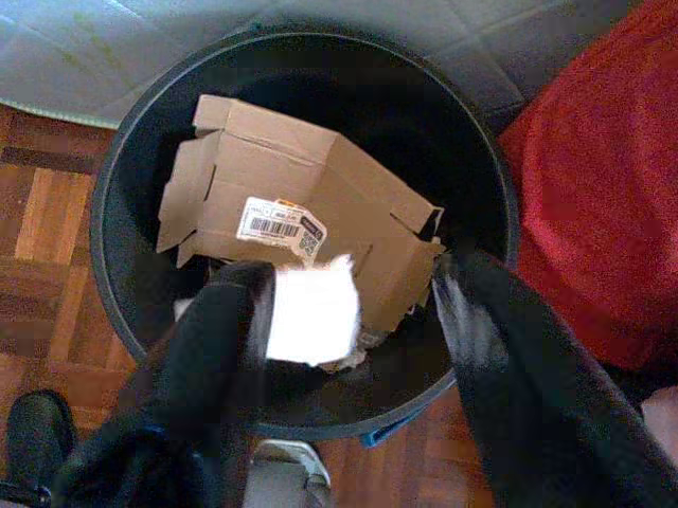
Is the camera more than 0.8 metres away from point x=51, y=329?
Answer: no
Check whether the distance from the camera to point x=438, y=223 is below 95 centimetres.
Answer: yes
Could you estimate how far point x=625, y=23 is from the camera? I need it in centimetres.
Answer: 22.9 centimetres
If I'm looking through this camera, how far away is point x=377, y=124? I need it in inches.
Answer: 15.3 inches
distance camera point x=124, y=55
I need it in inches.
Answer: 16.1 inches
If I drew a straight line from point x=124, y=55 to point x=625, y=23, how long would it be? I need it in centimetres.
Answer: 41.0 centimetres
